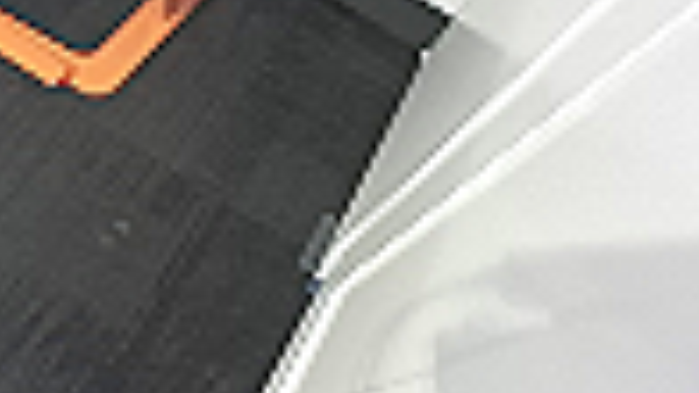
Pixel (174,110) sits 96.9 cm from the camera.
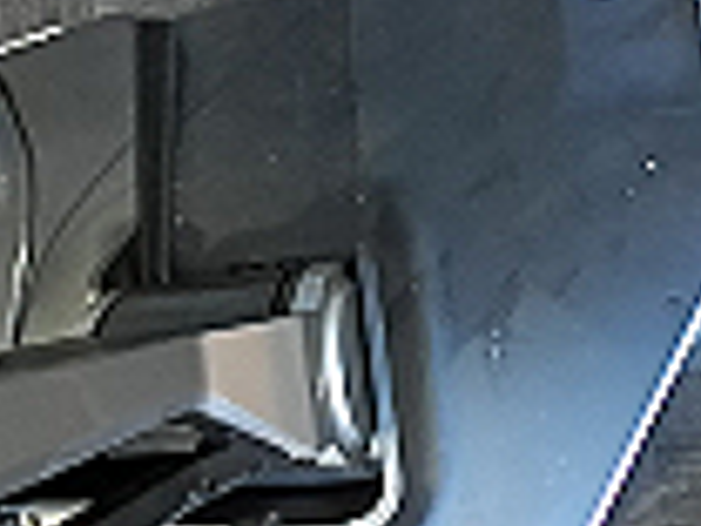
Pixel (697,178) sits 34.8 cm from the camera.
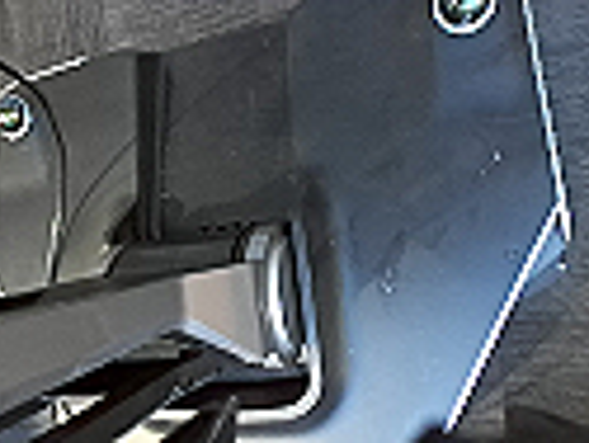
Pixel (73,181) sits 50.7 cm from the camera.
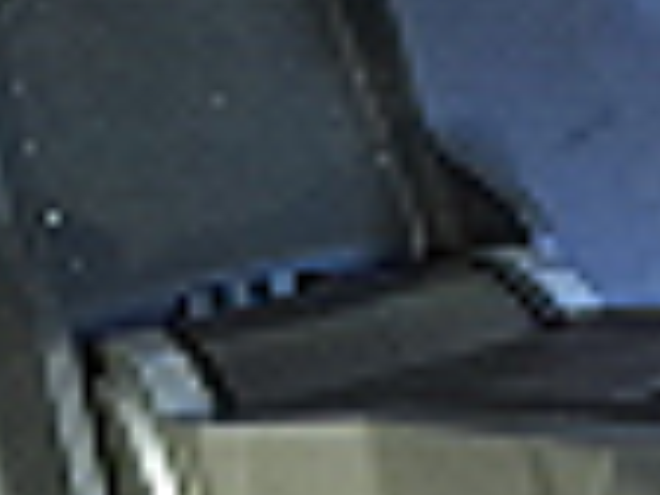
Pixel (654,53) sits 56.0 cm from the camera.
